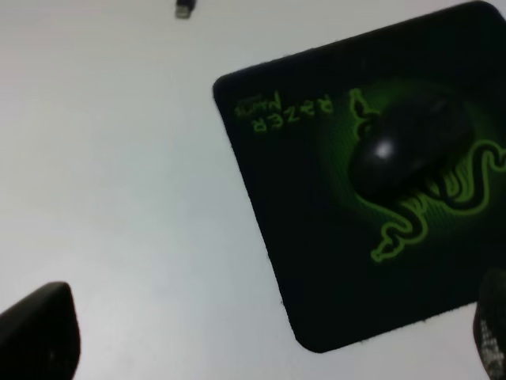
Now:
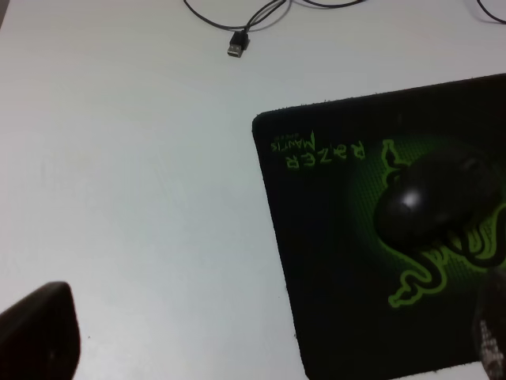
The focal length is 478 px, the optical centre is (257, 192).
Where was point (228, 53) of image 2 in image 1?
[176, 15]
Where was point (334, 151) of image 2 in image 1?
[301, 108]
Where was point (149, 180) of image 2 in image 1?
[111, 163]
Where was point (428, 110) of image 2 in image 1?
[393, 53]
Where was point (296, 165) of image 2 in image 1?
[263, 128]
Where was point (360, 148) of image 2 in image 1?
[327, 102]
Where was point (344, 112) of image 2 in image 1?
[306, 65]
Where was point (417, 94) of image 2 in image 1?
[380, 37]
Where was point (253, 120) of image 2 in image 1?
[213, 86]
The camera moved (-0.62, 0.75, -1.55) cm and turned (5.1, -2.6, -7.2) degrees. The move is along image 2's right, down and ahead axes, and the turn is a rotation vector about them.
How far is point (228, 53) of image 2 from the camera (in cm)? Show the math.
Match in image 1: (176, 15)
Lens distortion: small
Corrected for the turn = (176, 15) rotated by (-5.1, 2.6, 7.2) degrees = (219, 56)
Disparity in x = 219 - 228 = -9 px, too small to triangulate
Estimated depth ≈ 49.1 cm
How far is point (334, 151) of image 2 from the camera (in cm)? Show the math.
Match in image 1: (301, 108)
Lens distortion: small
Corrected for the turn = (301, 108) rotated by (-5.1, 2.6, 7.2) degrees = (330, 158)
Disparity in y = 158 - 151 = 7 px, too small to triangulate
Estimated depth ≈ 42.6 cm
